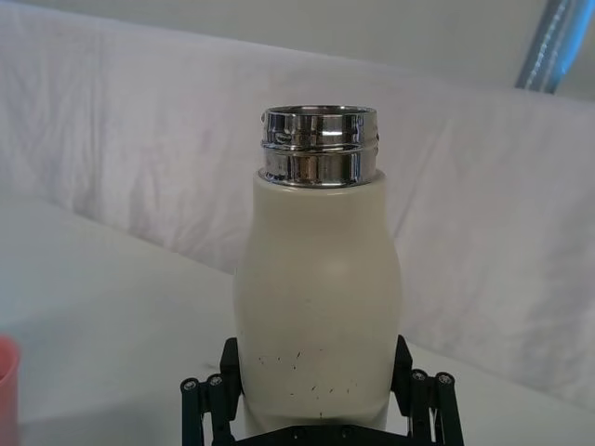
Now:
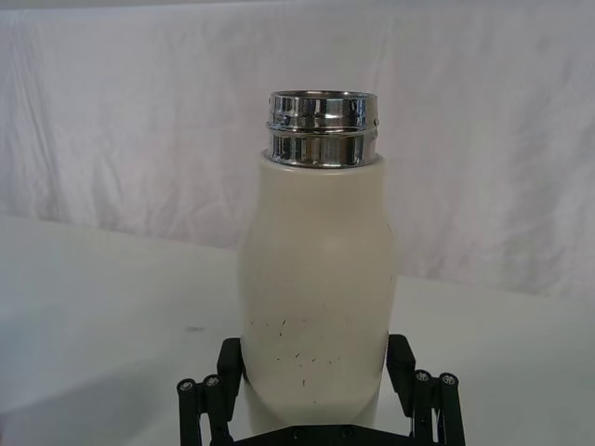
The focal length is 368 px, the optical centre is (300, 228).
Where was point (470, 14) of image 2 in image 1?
[533, 110]
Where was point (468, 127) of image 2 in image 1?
[510, 215]
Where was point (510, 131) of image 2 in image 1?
[553, 227]
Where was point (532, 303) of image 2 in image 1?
[547, 405]
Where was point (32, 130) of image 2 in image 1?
[87, 128]
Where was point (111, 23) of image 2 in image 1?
[184, 48]
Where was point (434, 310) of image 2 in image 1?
hidden
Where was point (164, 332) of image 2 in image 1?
[180, 363]
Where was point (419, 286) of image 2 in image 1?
[434, 362]
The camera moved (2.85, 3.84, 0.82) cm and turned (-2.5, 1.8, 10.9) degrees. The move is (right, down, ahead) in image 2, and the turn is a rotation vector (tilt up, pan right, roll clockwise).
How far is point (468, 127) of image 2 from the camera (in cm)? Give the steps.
Same point in image 1: (510, 215)
Lens distortion: small
Without the rotation = (510, 215) rotated by (2.5, -1.8, -10.9) degrees = (488, 161)
Parallax in y = 161 - 127 = 34 px
Pixels from centre = 161 - 228 = -67 px
Depth = (focal length · move down - pixels from centre · move ahead) / parallax = (368 · 3.84 - (-67) · 0.82) / 34 = (1413.12 - (-54.94)) / 34 = 1468.06 / 34 = 43.2 cm
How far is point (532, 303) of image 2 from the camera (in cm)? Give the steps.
Same point in image 1: (547, 405)
Lens distortion: small
Without the rotation = (547, 405) rotated by (2.5, -1.8, -10.9) degrees = (553, 336)
Parallax in y = 336 - 303 = 33 px
Pixels from centre = 336 - 228 = 108 px
Depth = (focal length · move down - pixels from centre · move ahead) / parallax = (368 · 3.84 - 108 · 0.82) / 33 = (1413.12 - 88.56) / 33 = 1324.56 / 33 = 40.1 cm
